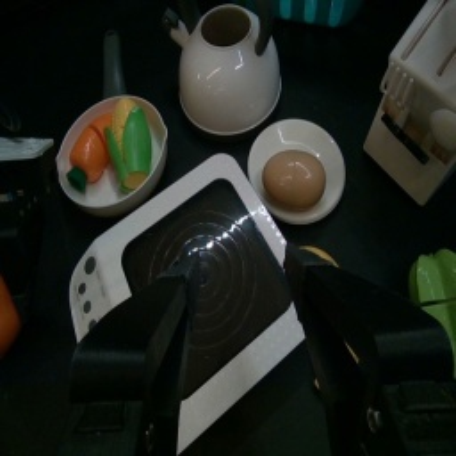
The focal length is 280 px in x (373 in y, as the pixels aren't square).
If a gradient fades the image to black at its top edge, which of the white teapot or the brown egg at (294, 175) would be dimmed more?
the white teapot
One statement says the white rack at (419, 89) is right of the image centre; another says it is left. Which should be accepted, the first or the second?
the first
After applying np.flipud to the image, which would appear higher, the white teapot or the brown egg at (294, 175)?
the brown egg
